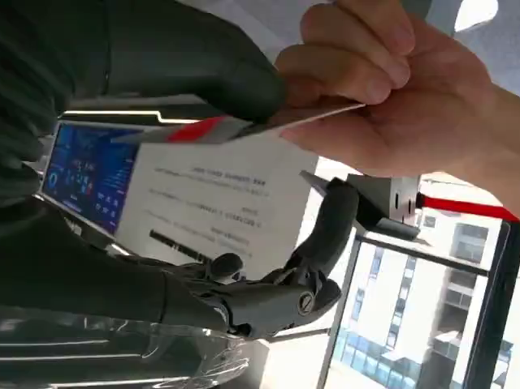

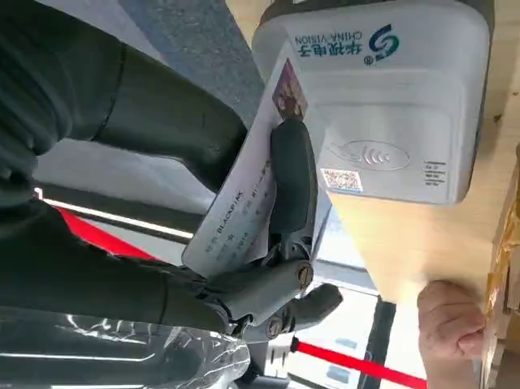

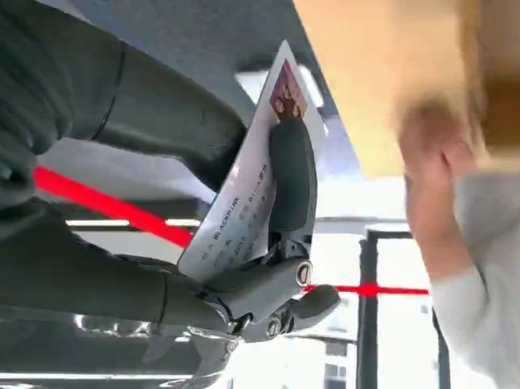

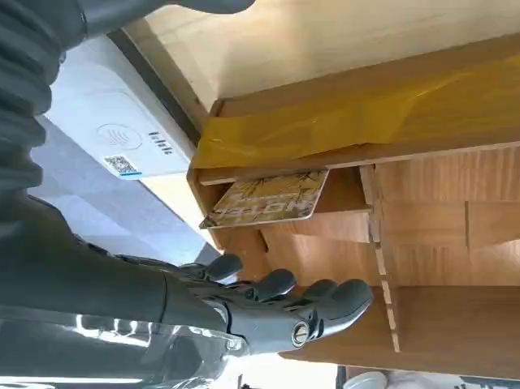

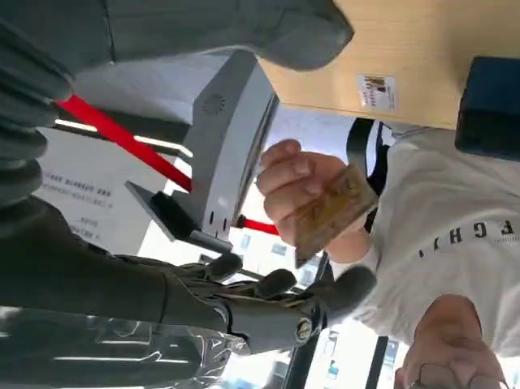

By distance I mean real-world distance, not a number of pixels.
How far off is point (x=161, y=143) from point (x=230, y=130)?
about 2.17 metres
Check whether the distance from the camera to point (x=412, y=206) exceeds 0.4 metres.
yes
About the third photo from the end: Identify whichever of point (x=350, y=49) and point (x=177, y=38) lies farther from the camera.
point (x=177, y=38)
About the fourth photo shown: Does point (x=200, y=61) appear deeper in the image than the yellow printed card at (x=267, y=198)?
yes
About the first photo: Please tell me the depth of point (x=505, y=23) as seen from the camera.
about 1.47 metres
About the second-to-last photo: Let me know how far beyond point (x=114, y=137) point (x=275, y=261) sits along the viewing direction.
about 0.04 metres
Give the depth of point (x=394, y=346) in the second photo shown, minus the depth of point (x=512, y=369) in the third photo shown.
2.49 metres
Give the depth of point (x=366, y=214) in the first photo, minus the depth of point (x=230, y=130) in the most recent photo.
-0.31 metres
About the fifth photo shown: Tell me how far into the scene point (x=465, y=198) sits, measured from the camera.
about 0.71 metres
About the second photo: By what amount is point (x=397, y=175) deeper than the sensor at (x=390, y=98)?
about 0.04 metres
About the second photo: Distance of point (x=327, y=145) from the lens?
about 0.17 metres
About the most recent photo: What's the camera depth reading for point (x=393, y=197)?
about 0.83 metres
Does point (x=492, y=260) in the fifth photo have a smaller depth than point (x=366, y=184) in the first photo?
yes
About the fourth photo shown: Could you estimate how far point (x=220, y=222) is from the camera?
about 0.16 metres
